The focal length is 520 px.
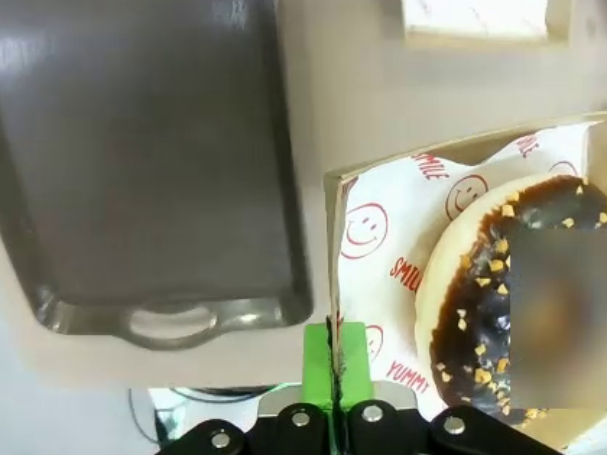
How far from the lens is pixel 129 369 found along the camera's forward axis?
1.779 feet

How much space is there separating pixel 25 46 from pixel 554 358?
43.0cm

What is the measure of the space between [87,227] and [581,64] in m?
0.46

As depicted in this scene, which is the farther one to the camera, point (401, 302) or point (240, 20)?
point (240, 20)

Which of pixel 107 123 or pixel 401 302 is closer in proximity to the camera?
pixel 401 302

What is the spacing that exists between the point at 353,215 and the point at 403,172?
0.02 metres

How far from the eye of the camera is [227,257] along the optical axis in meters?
0.47

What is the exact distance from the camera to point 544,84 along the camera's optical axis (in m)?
0.39

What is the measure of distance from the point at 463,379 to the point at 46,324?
464mm

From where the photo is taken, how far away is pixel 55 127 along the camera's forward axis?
16.15 inches

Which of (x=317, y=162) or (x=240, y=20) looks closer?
(x=240, y=20)

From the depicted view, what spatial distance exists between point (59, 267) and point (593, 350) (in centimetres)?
46.6

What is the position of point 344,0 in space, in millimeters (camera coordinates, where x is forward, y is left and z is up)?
(363, -29, 168)

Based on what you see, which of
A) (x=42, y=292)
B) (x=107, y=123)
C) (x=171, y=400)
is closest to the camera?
(x=107, y=123)

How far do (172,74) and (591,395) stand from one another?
35.4 cm

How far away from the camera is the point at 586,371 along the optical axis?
0.576ft

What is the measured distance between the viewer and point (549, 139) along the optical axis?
15.1 centimetres

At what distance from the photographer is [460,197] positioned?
14.7cm

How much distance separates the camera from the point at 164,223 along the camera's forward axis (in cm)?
45.2

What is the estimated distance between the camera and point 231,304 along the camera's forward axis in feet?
1.61

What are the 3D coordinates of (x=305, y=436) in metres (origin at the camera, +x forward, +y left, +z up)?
(0.097, 0.000, -0.041)

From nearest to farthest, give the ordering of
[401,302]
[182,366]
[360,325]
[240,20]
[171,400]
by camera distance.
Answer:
[360,325], [401,302], [240,20], [182,366], [171,400]

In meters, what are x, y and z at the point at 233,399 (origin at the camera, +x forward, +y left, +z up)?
(0.698, 0.099, -0.239)
